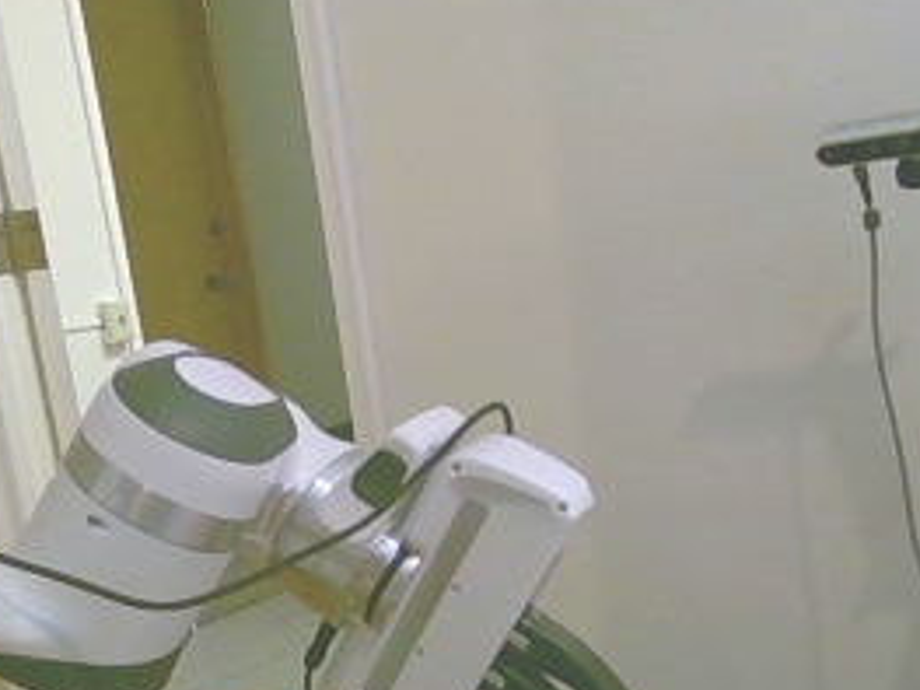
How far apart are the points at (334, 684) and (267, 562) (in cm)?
8.1
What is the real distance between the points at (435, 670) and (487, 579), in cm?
6.4
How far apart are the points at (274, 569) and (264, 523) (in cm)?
2.8
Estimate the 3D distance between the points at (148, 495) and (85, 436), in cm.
4.6
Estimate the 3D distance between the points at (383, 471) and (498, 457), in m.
0.059
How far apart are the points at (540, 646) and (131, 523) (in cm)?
21.7
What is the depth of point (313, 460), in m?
0.721
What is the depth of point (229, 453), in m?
0.638
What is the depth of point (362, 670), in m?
0.755
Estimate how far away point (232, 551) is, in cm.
68.1
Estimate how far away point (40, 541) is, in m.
0.659
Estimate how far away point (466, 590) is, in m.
0.709
